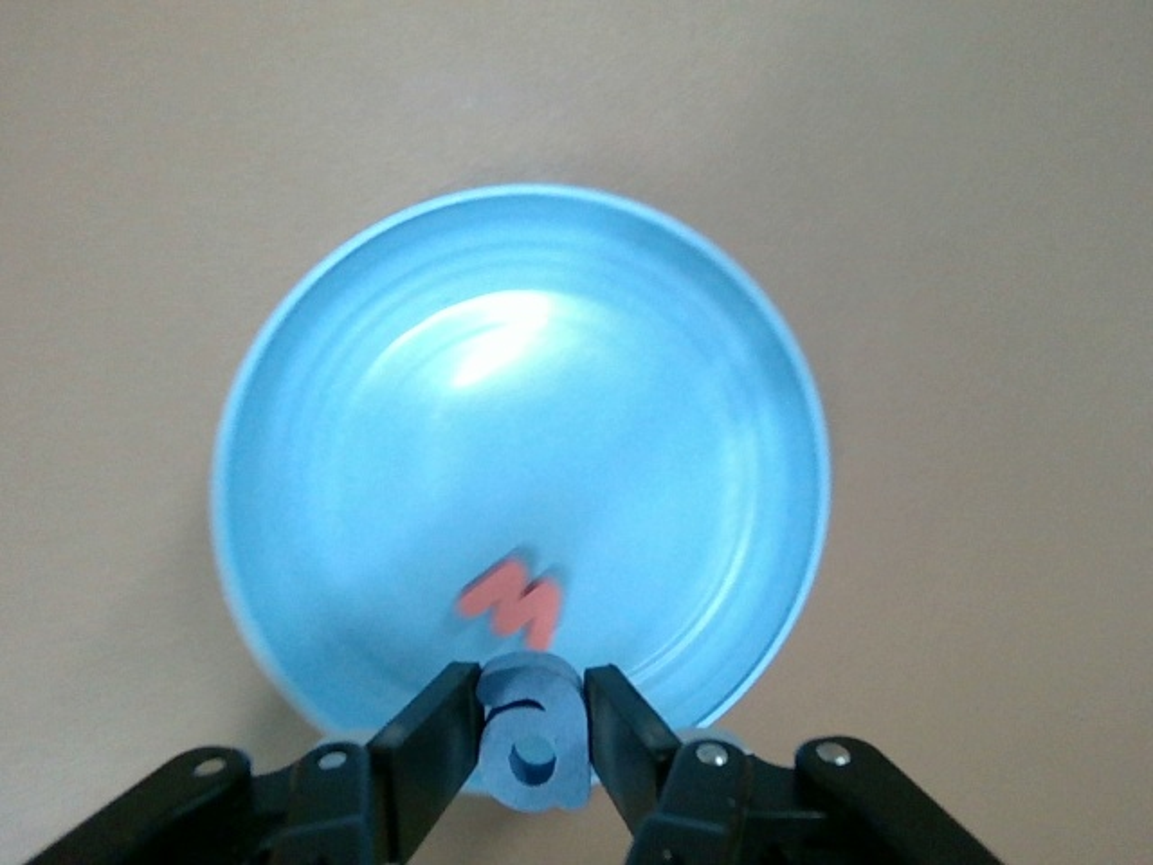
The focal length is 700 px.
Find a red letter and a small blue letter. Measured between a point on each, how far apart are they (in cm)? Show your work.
Red letter: at (512, 602), depth: about 24.1 cm
Small blue letter: at (535, 746), depth: about 14.4 cm
Offset in the image plane: about 1.6 cm
Depth offset = 24.1 - 14.4 = 9.7 cm
Distance = sqrt(offset in the image plane^2 + depth offset^2) = sqrt(1.6^2 + 9.7^2) = 9.8 cm
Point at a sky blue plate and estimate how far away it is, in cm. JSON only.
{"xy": [359, 415], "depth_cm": 23.4}
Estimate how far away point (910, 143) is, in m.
0.265
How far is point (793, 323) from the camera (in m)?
0.263
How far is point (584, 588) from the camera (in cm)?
25.2
